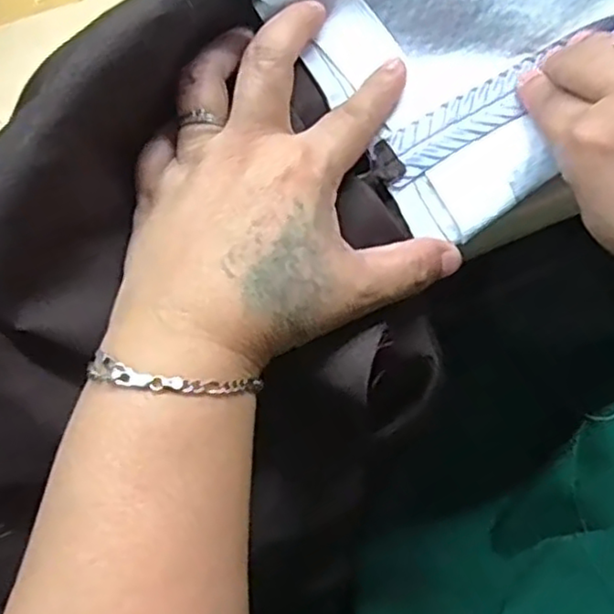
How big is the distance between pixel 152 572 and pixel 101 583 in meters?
0.01

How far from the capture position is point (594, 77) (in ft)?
0.72

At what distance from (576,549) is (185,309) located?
244 mm

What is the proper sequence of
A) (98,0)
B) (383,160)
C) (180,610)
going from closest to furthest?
(180,610)
(383,160)
(98,0)

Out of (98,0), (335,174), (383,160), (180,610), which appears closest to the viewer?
(180,610)

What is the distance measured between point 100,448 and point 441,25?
208 millimetres

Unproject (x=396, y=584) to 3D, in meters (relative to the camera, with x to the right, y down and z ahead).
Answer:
(0.045, 0.141, 0.348)

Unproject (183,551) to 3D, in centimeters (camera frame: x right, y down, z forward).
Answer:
(-3.3, 6.5, 18.1)

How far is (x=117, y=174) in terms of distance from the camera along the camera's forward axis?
0.23 metres

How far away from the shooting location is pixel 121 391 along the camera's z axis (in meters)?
0.19

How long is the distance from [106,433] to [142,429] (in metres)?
0.01

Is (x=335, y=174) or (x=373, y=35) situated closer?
(x=335, y=174)

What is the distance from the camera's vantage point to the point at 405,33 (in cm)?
27.3

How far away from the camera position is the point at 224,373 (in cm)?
20.3

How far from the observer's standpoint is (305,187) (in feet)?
0.74

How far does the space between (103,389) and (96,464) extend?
0.84 inches

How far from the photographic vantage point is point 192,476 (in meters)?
0.19

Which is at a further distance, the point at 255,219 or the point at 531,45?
the point at 531,45

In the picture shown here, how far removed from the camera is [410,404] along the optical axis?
26.5 centimetres

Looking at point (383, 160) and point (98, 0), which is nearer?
point (383, 160)

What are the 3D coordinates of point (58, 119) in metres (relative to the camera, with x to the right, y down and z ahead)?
(-0.078, -0.059, 0.206)

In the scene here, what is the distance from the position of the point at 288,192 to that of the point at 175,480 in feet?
0.32

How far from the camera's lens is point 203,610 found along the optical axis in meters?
0.18
